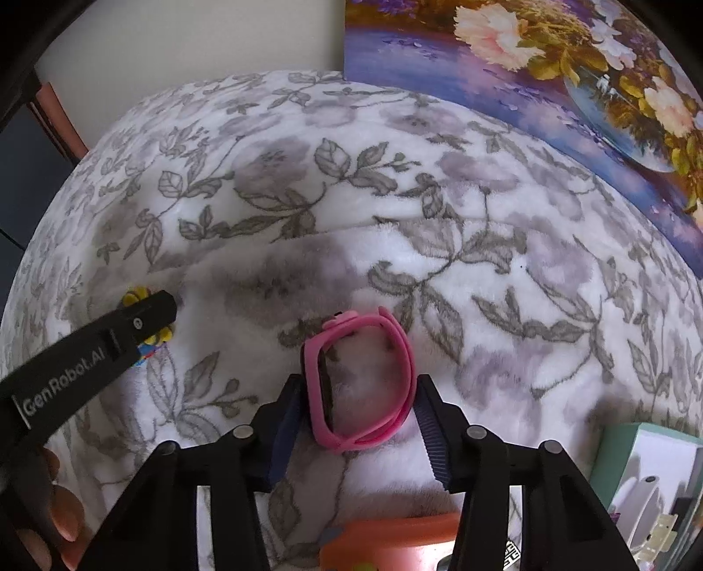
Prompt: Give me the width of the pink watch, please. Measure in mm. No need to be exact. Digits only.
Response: 48

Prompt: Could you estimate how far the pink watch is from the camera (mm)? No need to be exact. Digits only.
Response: 121

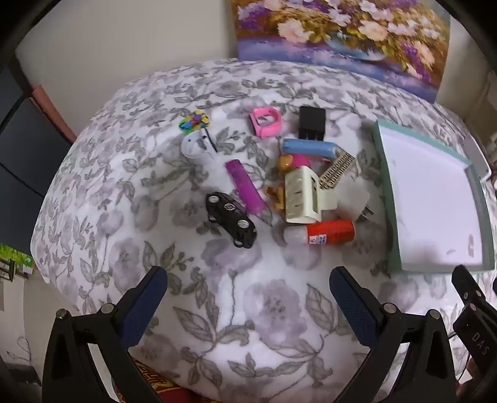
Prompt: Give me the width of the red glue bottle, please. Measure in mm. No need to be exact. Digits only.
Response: 23

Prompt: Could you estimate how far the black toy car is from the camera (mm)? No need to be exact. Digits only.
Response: 195

